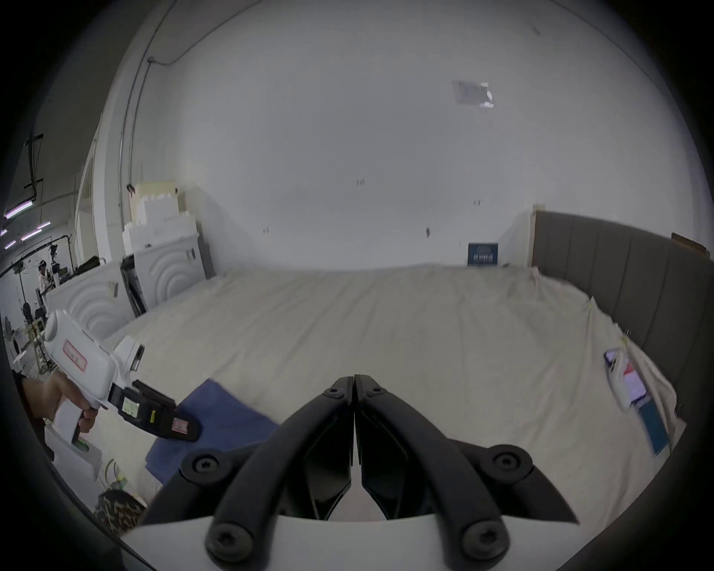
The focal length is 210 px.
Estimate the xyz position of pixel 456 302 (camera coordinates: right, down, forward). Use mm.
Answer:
(318, 51, 628)

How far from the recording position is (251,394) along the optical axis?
1.153ft

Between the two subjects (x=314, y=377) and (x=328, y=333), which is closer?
(x=314, y=377)

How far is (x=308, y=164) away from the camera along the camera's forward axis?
105.2 cm

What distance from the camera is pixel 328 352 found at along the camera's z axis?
470mm

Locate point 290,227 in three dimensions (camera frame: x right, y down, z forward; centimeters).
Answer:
(-40.8, -35.5, 121.3)

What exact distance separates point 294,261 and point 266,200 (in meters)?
0.436

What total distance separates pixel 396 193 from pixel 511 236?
2.230 ft

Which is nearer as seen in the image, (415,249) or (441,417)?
(441,417)

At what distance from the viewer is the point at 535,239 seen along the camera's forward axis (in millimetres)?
808

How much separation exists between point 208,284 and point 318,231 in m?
0.773

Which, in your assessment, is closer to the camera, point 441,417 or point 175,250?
point 441,417

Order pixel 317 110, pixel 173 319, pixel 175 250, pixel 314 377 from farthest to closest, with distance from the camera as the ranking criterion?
1. pixel 175 250
2. pixel 317 110
3. pixel 173 319
4. pixel 314 377

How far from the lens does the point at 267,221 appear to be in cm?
122.9

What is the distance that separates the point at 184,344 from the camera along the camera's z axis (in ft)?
1.660

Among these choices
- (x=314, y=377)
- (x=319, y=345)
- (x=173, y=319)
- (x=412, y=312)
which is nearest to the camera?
(x=314, y=377)

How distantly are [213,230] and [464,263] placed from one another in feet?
5.764

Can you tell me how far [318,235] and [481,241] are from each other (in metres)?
0.910

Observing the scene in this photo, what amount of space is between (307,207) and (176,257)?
3.215 ft

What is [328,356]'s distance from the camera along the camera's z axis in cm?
45.7

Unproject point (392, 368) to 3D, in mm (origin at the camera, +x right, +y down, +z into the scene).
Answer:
(71, 167, 405)

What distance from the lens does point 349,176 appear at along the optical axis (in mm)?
1034

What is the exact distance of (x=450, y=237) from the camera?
1.029 metres
